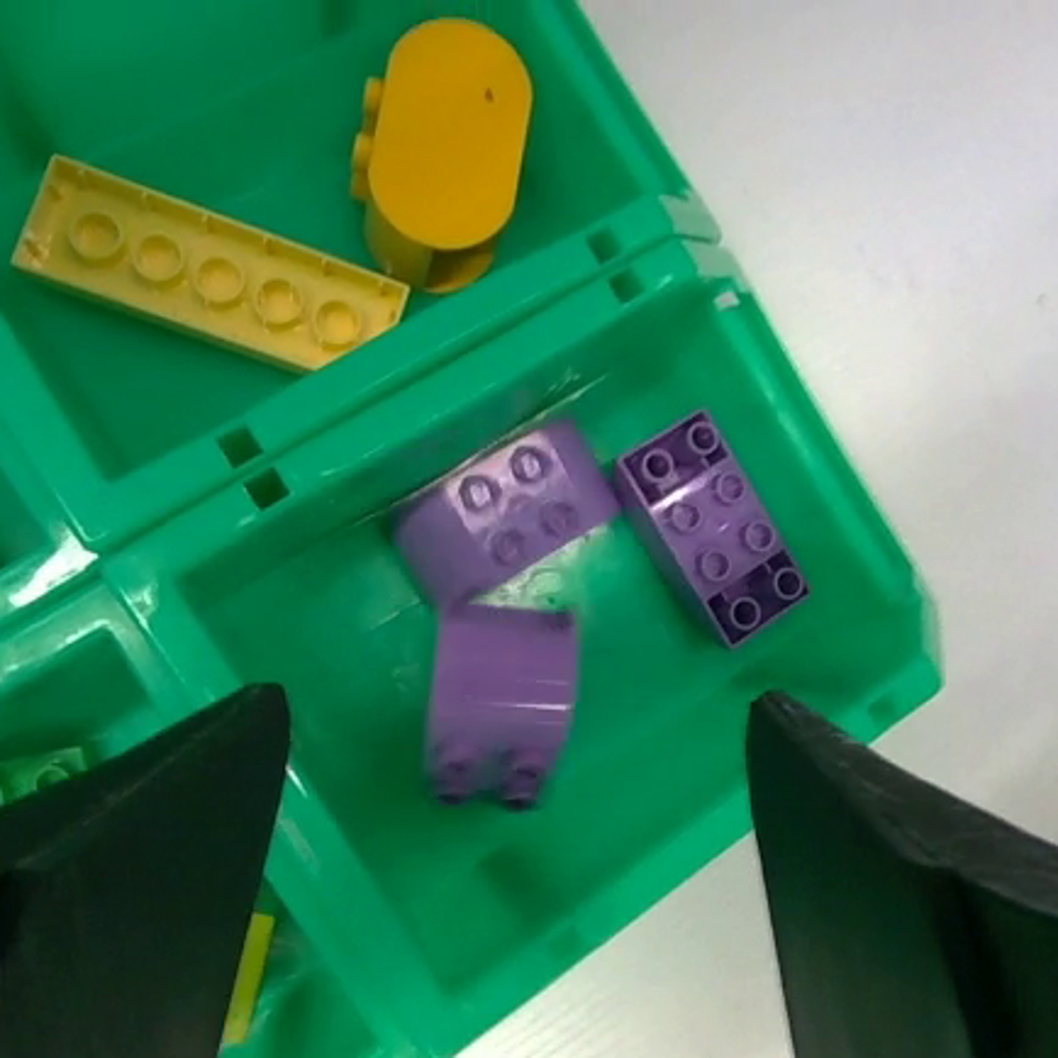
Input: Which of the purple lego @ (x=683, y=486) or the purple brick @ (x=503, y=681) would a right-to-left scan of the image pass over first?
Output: the purple lego
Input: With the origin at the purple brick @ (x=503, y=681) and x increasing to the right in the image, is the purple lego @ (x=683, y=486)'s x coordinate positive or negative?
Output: positive
